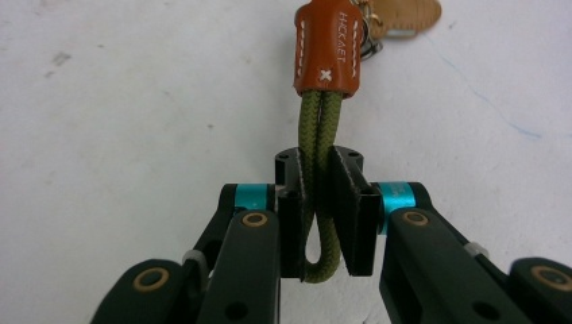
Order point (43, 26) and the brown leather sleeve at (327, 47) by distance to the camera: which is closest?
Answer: The brown leather sleeve at (327, 47).
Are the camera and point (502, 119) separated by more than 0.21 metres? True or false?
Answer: False.
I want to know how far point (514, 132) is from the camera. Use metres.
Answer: Approximately 0.126 metres.
